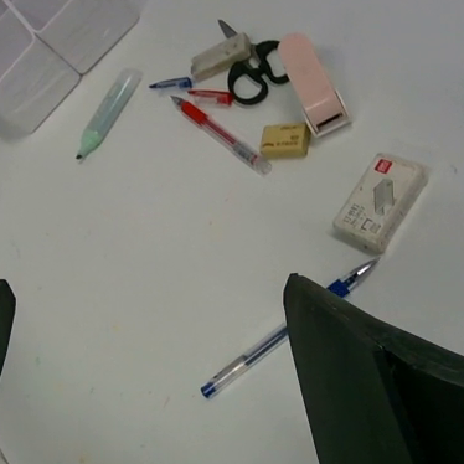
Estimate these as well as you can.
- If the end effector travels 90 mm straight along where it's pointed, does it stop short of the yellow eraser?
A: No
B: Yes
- B: Yes
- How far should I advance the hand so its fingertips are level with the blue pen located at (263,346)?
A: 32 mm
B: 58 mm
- B: 58 mm
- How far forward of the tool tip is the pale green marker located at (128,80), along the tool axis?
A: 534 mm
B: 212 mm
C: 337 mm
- C: 337 mm
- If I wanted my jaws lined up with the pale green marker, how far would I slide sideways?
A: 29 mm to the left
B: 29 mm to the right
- A: 29 mm to the left
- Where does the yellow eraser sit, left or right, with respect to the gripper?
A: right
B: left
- A: right
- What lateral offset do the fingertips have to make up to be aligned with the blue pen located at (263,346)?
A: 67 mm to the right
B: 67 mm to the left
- A: 67 mm to the right
